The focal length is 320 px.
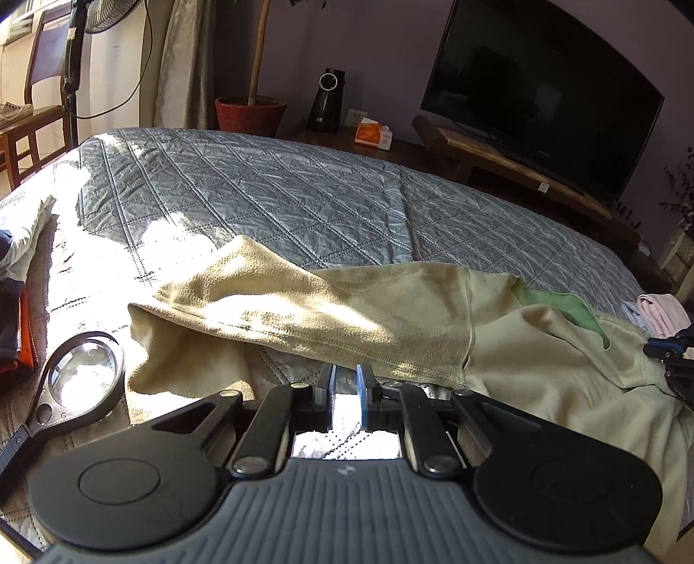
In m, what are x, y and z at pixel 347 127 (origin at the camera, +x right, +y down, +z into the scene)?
(0.012, -0.711, 1.246)

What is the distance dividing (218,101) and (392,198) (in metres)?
0.826

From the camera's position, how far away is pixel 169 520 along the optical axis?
39 millimetres

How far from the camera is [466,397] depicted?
91 millimetres

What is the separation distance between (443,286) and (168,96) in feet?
3.847

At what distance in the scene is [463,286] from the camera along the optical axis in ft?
1.010

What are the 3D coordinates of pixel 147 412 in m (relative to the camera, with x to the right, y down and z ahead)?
(-0.118, 0.070, 0.158)

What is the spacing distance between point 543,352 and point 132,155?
0.627 m

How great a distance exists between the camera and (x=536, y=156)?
3.446 feet

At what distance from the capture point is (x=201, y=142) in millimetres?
478

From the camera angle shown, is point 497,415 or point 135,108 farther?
point 135,108

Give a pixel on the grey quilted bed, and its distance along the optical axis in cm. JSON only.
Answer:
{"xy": [282, 195], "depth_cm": 39.3}

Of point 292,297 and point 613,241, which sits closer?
point 292,297

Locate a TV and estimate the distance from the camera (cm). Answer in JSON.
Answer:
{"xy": [542, 99], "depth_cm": 88.4}

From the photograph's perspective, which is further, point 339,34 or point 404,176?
point 339,34

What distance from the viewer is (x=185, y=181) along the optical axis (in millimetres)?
377

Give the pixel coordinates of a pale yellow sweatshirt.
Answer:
[390,321]

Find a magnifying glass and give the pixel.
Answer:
(83, 368)

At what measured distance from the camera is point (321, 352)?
201 mm

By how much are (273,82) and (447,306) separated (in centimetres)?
135.4

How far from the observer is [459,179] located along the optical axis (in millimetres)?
999
